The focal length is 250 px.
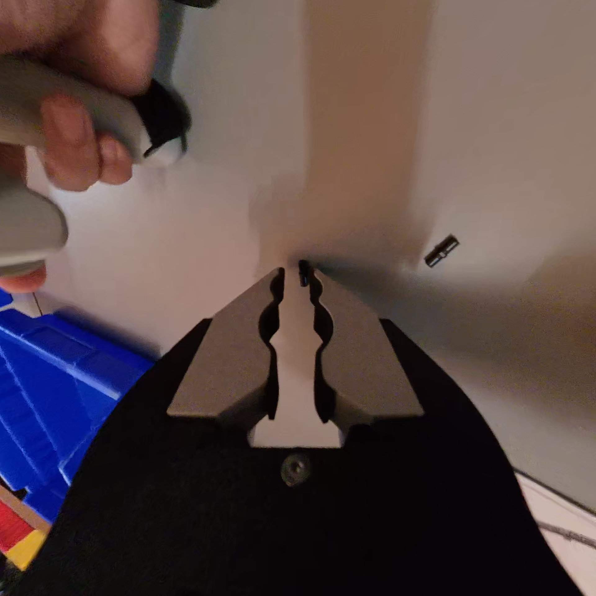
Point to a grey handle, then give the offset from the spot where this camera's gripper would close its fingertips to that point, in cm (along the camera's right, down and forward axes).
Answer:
(110, 110), offset (-8.3, -6.9, -4.2)

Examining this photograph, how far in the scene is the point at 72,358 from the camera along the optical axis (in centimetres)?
23.3

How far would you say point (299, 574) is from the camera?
0.038 meters

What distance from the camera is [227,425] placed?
0.063m

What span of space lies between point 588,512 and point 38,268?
31.5 cm

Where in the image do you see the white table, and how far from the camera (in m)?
(193, 241), 0.181 m

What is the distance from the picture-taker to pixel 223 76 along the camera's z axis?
0.129 metres

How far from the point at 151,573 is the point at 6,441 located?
465 mm

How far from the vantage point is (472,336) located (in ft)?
0.436

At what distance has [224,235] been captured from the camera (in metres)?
0.168

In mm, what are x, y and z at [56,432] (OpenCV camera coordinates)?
(-348, 195, 361)

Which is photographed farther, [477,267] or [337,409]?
[477,267]

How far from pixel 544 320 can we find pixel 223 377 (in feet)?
0.475

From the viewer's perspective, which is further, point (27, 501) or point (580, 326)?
point (27, 501)

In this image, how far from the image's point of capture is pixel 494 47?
90 mm

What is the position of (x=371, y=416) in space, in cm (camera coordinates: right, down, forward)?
(1.9, 3.0, 6.3)

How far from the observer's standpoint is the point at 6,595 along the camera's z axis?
1339 millimetres

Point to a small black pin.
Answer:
(303, 274)

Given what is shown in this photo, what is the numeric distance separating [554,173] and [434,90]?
0.187 ft
